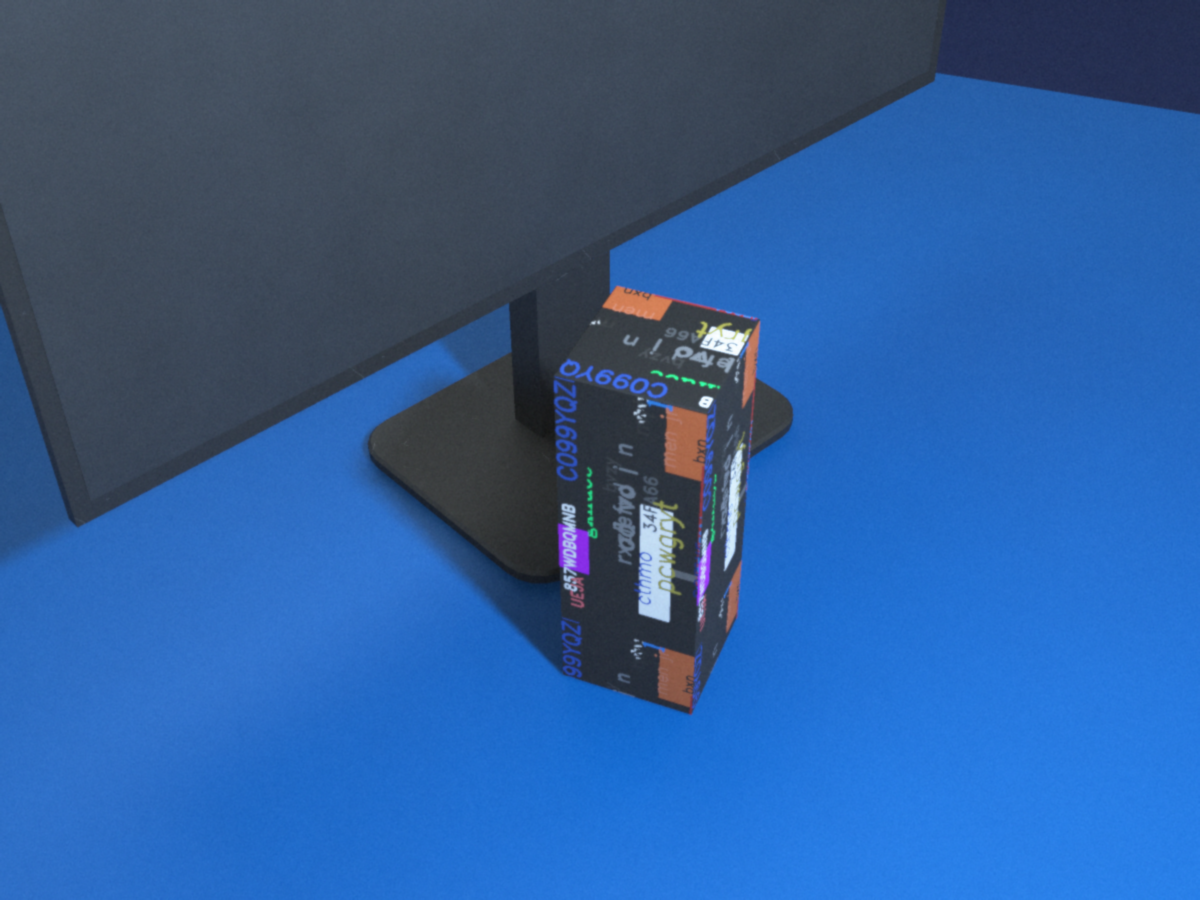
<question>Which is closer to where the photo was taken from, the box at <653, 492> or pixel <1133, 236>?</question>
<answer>the box at <653, 492></answer>
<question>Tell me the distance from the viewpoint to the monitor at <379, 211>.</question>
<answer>about 725 millimeters</answer>
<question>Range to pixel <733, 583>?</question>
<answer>about 788 millimeters</answer>
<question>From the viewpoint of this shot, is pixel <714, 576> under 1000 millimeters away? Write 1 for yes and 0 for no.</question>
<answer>1</answer>
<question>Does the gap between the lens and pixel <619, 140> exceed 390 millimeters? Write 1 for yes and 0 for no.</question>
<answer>1</answer>
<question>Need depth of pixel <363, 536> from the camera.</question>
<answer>about 870 millimeters</answer>
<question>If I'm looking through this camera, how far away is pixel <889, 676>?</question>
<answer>about 790 millimeters</answer>
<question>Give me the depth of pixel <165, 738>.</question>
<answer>about 763 millimeters</answer>
